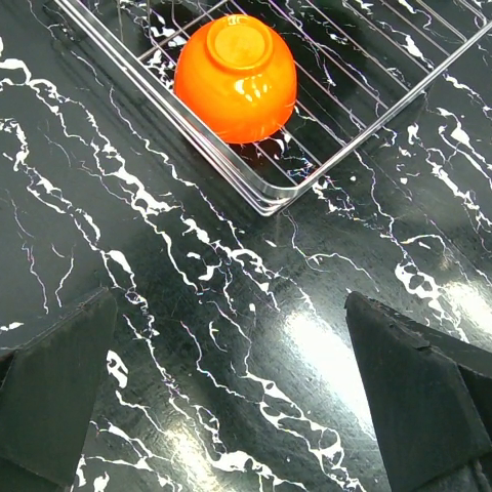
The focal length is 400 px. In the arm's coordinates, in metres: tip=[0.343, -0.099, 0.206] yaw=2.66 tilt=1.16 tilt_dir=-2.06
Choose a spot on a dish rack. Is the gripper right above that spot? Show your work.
Dish rack: pixel (369, 55)
Where the gripper would land: (228, 340)
Error right in the image ~ 0.144 m
Error up in the image ~ 0.291 m
Image right, in the arm's axes = (cos(yaw), sin(yaw)) = (cos(2.66), sin(2.66)) = (-0.886, 0.463)
Image up, in the arm's axes = (-sin(yaw), cos(yaw)) = (-0.463, -0.886)
Move = error right * image right + error up * image up = 0.144 * (-0.886, 0.463) + 0.291 * (-0.463, -0.886) = (-0.262, -0.191) m
Target = tip + move = (0.343, -0.099) + (-0.262, -0.191) = (0.081, -0.290) m
Distance to move = sqrt((-0.262)**2 + (-0.191)**2) = 0.324 m
Lined up (within 0.02 m)? 0.324 >= 0.02, so no
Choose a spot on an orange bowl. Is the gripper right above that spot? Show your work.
Orange bowl: pixel (234, 77)
Where the gripper would land: (228, 340)
Error right in the image ~ 0.001 m
Error up in the image ~ 0.191 m
Image right, in the arm's axes = (cos(yaw), sin(yaw)) = (cos(2.66), sin(2.66)) = (-0.886, 0.463)
Image up, in the arm's axes = (-sin(yaw), cos(yaw)) = (-0.463, -0.886)
Move = error right * image right + error up * image up = 0.001 * (-0.886, 0.463) + 0.191 * (-0.463, -0.886) = (-0.089, -0.169) m
Target = tip + move = (0.343, -0.099) + (-0.089, -0.169) = (0.254, -0.268) m
Distance to move = sqrt((-0.089)**2 + (-0.169)**2) = 0.191 m
Lined up (within 0.02 m)? 0.191 >= 0.02, so no
